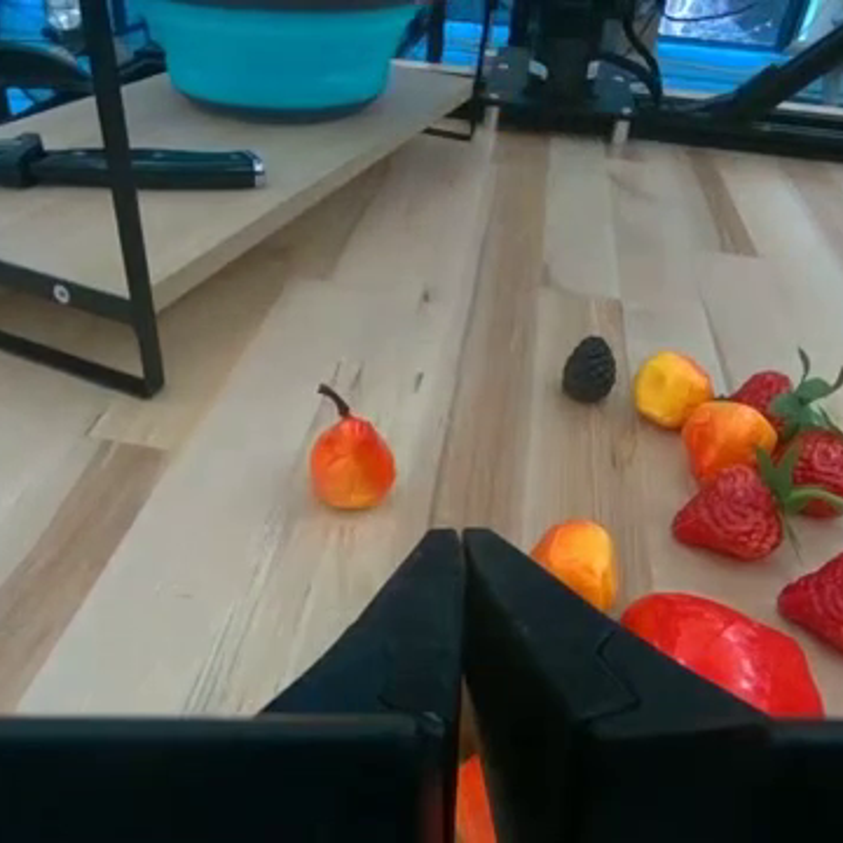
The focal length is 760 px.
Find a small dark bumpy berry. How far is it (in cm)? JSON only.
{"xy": [591, 361], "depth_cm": 32.6}
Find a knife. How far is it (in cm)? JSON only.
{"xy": [12, 162], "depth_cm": 35.8}
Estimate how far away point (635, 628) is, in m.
0.218
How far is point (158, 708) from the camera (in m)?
0.207
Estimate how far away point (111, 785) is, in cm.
3.4
